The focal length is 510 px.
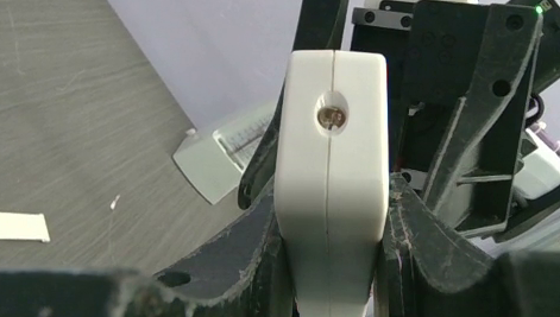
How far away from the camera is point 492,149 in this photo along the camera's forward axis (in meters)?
0.223

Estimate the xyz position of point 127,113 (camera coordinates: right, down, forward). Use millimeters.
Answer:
(-198, -61, 708)

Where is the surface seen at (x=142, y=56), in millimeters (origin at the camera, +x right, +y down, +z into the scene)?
(-212, -161, 827)

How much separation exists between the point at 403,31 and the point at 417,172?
0.073 m

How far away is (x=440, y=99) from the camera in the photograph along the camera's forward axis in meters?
0.237

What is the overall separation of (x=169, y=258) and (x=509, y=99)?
493mm

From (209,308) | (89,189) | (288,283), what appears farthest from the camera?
(89,189)

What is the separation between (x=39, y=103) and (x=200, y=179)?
9.58 inches

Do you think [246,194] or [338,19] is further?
[338,19]

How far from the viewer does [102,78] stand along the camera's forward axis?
0.700 metres

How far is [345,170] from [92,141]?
570 millimetres

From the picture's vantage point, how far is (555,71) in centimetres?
28.3

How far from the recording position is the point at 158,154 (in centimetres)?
71.9

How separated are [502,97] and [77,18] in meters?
0.659

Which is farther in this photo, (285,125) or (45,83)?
(45,83)

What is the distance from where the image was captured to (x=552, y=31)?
0.274 metres

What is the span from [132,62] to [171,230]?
0.931 ft

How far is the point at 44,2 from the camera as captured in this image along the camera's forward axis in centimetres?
67.6

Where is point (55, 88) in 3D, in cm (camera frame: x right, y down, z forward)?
(-24.9, -8.0, 60.8)

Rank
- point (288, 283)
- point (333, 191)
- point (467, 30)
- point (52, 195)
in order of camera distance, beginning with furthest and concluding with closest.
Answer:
point (52, 195) > point (467, 30) > point (288, 283) > point (333, 191)

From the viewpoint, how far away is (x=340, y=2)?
24.6cm

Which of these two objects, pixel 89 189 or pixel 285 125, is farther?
pixel 89 189

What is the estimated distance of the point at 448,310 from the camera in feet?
0.161
